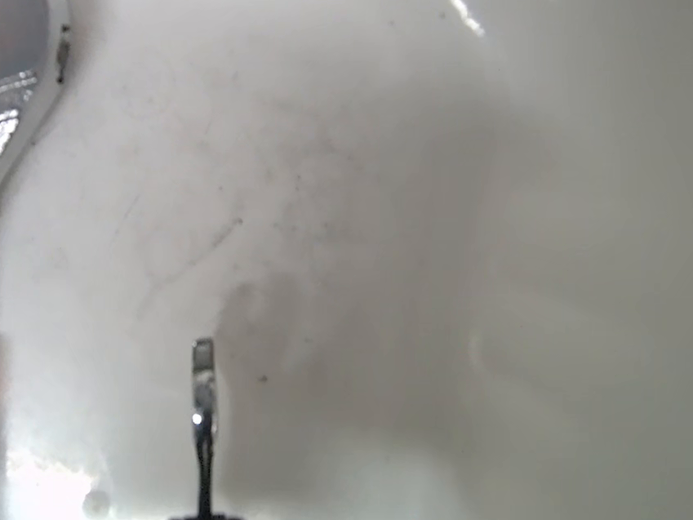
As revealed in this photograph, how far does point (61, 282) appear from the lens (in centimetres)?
9.3

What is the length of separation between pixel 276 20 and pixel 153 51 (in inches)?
0.85

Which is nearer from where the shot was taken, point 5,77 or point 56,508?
point 5,77

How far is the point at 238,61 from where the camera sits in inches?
3.64

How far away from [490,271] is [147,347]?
6.4 centimetres

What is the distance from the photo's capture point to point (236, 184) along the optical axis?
3.81 inches

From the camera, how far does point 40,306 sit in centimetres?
9.3

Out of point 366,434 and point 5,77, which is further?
point 366,434

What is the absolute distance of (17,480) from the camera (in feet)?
0.318

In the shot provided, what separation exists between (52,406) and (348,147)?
0.237ft

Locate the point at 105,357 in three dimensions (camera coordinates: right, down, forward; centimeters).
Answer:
(-4.6, 1.7, 9.7)

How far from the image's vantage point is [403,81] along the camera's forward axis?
0.325 feet

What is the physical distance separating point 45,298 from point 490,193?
0.083 meters

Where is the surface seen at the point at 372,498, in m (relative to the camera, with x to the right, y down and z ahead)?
(0.004, 0.043, 0.115)

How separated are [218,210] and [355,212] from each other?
0.025 metres

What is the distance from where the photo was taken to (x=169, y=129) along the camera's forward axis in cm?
9.2

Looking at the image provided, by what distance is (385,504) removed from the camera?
0.379 feet

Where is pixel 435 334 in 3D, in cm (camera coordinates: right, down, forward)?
(1.5, 1.3, 11.1)

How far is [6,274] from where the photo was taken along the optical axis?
9.0 centimetres

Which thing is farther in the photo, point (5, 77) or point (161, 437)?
point (161, 437)
